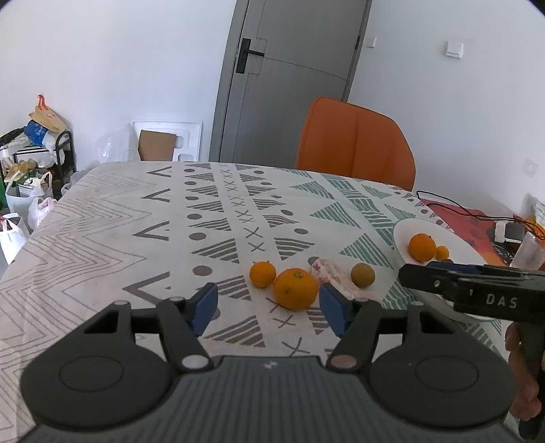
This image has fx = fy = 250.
Ranking the spot at (x=400, y=230) and the spot at (x=334, y=281) by distance from the camera, which comes out farther?
Options: the spot at (x=334, y=281) | the spot at (x=400, y=230)
the spot at (x=400, y=230)

Tell which is farther away: the spot at (x=85, y=212) or the spot at (x=429, y=226).
Options: the spot at (x=429, y=226) | the spot at (x=85, y=212)
the spot at (x=429, y=226)

distance camera the spot at (x=359, y=25)
Options: 128 cm | 87 cm
128 cm

What is the distance between the camera and the spot at (x=87, y=346)?
Options: 10 cm | 5 cm | 19 cm
5 cm

the camera and the spot at (x=160, y=293) less than 16 cm apart?
Options: Yes | No
No

